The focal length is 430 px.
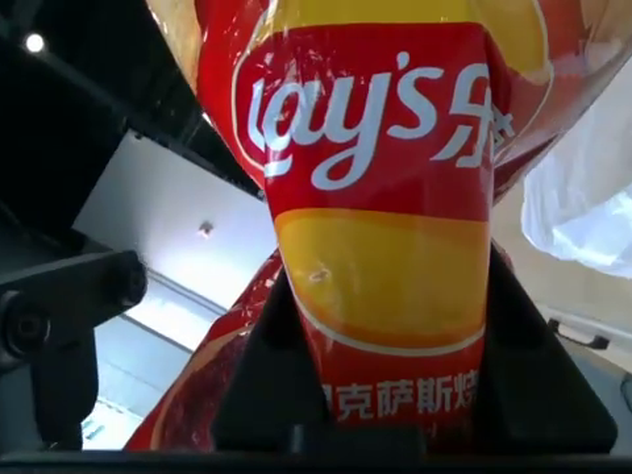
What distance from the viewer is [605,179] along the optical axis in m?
0.461

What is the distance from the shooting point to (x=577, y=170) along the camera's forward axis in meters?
0.464

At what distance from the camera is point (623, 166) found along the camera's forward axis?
0.461 m

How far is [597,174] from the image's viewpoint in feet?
1.521

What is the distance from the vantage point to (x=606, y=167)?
1.535 ft

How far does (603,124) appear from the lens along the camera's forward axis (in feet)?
1.562

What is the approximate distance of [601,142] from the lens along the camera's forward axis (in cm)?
47.5

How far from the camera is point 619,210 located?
0.274 m

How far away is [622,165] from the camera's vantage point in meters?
0.464
